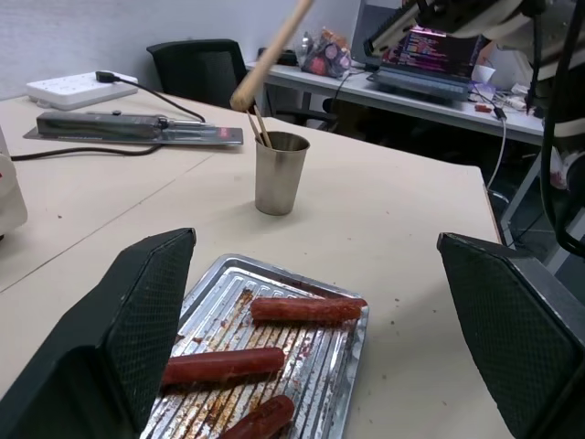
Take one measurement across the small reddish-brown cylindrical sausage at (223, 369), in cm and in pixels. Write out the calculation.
True size: about 1.7 cm
Edge pixels: (222, 352), (224, 379)
Size in the image = sqrt((224 - 222)^2 + (379 - 352)^2) = 27 px
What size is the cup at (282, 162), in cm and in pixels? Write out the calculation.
True size: about 10.0 cm
Edge pixels: (281, 214), (283, 132)
Size in the image = sqrt((283 - 281)^2 + (214 - 132)^2) = 82 px
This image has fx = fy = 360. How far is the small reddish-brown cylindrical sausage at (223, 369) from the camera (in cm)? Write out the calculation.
Distance from the camera = focal length * true size / size in the image = 360 * 1.7 / 27 = 22.7 cm
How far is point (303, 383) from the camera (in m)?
0.25
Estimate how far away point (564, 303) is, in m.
0.06
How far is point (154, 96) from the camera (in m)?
0.79
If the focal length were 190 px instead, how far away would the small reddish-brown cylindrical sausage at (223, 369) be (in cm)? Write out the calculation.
Distance from the camera = focal length * true size / size in the image = 190 * 1.7 / 27 = 12.0 cm
